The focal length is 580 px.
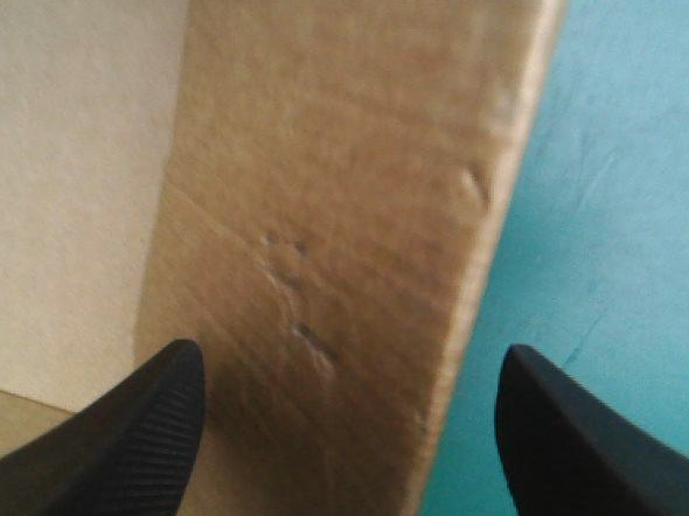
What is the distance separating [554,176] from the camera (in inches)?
6.74

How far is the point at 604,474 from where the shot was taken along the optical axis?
7.8 centimetres

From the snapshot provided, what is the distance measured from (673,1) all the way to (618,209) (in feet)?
0.191

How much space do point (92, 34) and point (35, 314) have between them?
102mm

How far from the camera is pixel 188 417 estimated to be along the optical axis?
0.370 feet

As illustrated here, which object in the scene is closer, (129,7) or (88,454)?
(88,454)

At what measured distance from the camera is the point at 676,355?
0.177 metres

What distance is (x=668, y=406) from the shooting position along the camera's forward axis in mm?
182

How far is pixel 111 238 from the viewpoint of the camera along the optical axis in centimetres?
20.0

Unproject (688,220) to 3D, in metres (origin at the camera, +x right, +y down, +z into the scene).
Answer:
(0.099, -0.011, 0.167)

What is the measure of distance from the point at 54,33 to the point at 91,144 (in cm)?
3.7

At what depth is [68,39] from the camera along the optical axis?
0.609 feet

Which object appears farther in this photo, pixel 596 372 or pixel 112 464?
pixel 596 372

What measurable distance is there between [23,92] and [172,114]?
5.4 centimetres

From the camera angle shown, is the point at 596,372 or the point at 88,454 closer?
the point at 88,454

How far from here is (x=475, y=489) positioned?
201 mm

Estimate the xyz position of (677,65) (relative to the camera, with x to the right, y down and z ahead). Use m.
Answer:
(0.092, -0.053, 0.159)

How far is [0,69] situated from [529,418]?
19.5cm

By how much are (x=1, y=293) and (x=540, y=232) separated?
190 mm

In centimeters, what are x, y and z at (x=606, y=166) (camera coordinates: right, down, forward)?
(7.6, -2.7, 16.8)

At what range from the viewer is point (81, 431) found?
84 millimetres
